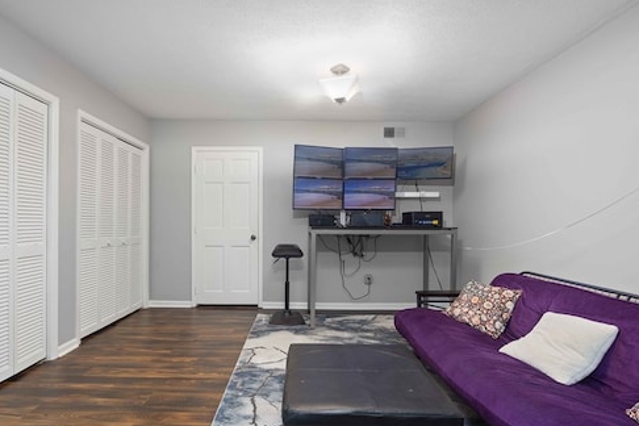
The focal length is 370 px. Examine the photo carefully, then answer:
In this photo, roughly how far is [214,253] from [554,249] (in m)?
3.67

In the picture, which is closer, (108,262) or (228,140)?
(108,262)

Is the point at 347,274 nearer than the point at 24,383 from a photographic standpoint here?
No

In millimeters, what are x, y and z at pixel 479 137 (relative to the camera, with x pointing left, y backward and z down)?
(-1784, -4234, -850)

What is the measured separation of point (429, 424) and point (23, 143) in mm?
3096

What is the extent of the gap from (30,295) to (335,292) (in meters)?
3.23

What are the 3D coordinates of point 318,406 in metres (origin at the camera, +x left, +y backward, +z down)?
(0.01, -1.46, 0.77)

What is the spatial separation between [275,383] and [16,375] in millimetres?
1879

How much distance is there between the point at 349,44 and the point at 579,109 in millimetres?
1688

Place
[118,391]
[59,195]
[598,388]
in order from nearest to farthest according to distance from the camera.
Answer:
[598,388] < [118,391] < [59,195]

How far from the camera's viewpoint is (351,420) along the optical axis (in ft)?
4.73

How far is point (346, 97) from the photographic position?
3.25 metres

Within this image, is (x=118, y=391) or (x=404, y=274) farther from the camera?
(x=404, y=274)

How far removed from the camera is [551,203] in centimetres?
296

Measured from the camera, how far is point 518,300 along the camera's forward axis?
276 centimetres

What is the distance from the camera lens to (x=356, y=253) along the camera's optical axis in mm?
4766

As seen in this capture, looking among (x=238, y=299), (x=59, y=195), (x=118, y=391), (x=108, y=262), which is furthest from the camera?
(x=238, y=299)

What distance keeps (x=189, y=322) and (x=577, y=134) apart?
393 centimetres

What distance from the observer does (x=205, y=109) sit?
4.29 m

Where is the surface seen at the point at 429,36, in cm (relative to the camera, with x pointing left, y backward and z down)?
(-76, -263, -124)

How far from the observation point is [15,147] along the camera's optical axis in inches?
96.5

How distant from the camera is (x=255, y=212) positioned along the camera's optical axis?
474 cm

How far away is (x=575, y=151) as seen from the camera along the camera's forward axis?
2.71m
